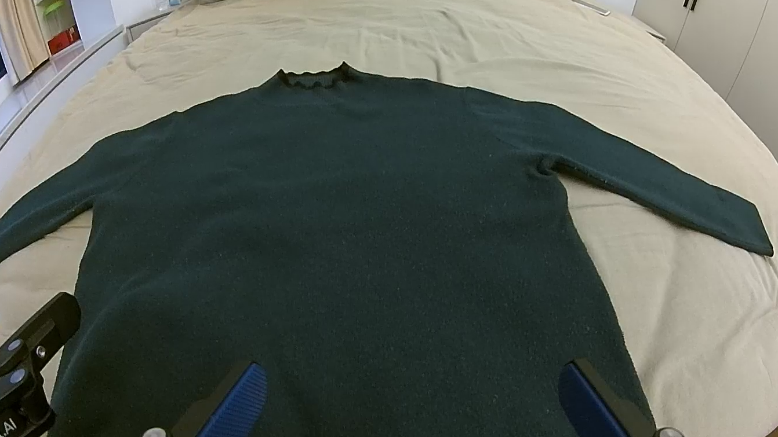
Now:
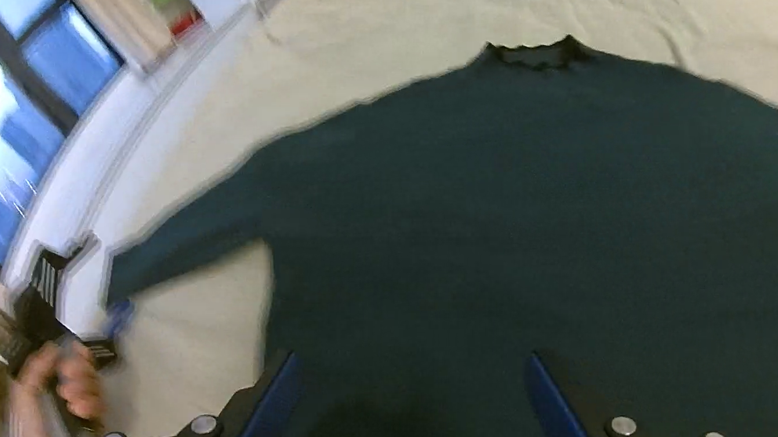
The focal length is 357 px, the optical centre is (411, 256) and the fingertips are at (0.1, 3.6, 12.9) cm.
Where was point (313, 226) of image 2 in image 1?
[126, 197]
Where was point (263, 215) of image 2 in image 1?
[93, 193]
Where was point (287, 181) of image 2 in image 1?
[113, 168]
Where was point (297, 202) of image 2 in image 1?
[118, 182]
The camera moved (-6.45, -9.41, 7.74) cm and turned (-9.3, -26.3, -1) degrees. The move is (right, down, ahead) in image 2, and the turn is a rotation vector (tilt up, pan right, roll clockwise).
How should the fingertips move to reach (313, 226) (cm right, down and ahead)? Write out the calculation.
In image 1: (126, 197)
Lens distortion: too large to triangulate
Depth ≈ 28.5 cm
Right of the camera ≈ -8.1 cm
Down from the camera ≈ -2.5 cm
Offset = (right, down, depth) - fingertips = (-8.1, -2.5, 28.5) - (0.1, 3.6, 12.9) = (-8.2, -6.1, 15.6) cm
Would closing now pinch that exact spot? no
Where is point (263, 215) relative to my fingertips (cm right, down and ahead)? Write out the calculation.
In image 1: (93, 193)
Lens distortion: too large to triangulate
Depth ≈ 31.0 cm
Right of the camera ≈ -13.8 cm
Down from the camera ≈ -3.8 cm
Offset = (right, down, depth) - fingertips = (-13.8, -3.8, 31.0) - (0.1, 3.6, 12.9) = (-13.9, -7.4, 18.1) cm
Would closing now pinch that exact spot? no
